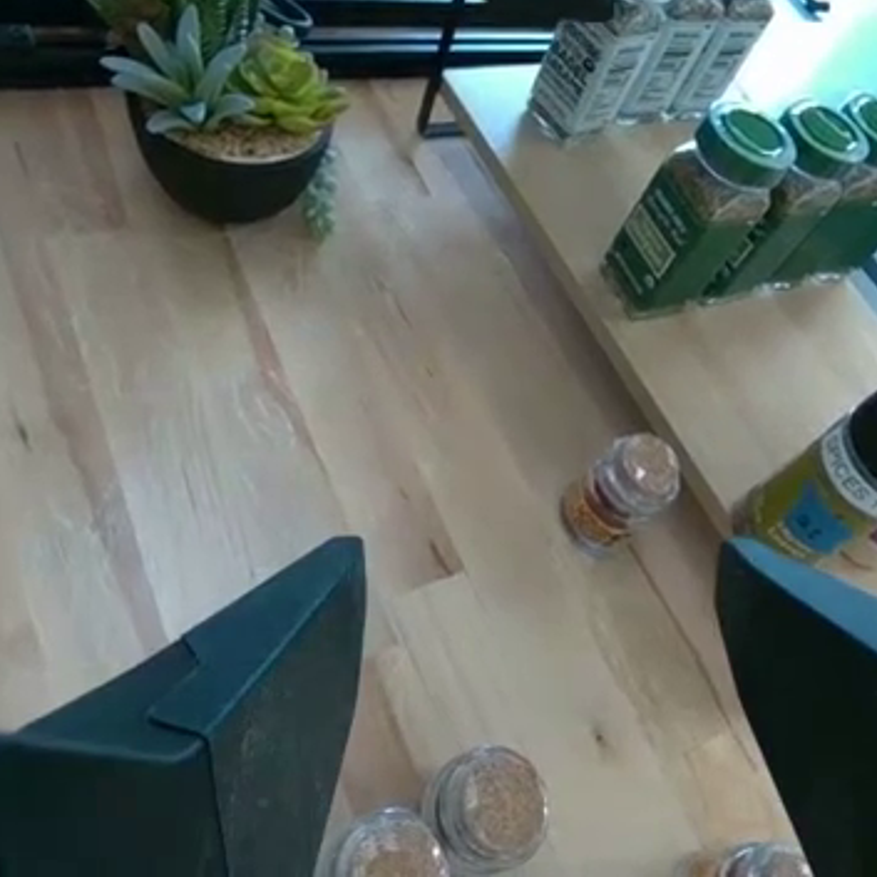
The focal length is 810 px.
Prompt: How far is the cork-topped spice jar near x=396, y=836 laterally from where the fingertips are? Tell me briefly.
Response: About 33 millimeters to the left.

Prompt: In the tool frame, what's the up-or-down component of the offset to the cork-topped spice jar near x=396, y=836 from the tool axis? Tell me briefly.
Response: About 150 millimeters down.

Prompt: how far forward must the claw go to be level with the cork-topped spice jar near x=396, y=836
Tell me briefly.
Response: 94 millimeters in the pointing direction.

